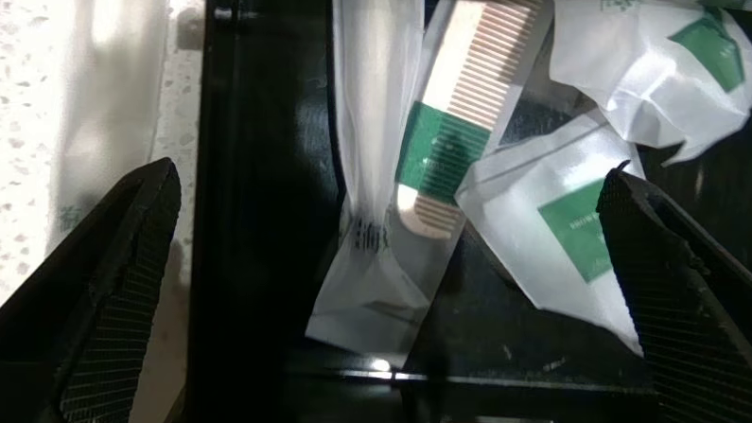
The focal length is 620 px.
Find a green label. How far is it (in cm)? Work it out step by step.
Location: (571, 219)
Opposite edges: (569, 193), (607, 271)
Size in the image = √((607 − 569)² + (271 − 193)²) = 87 px
Real size ≈ 2.7 cm
Depth = focal length × real size ÷ size in the image = 620 × 2.7 ÷ 87 = 19.2 cm
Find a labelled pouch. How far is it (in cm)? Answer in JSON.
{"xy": [530, 187], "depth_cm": 20.0}
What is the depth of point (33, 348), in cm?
8.1
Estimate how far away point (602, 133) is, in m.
0.21
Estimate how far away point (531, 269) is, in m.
0.20
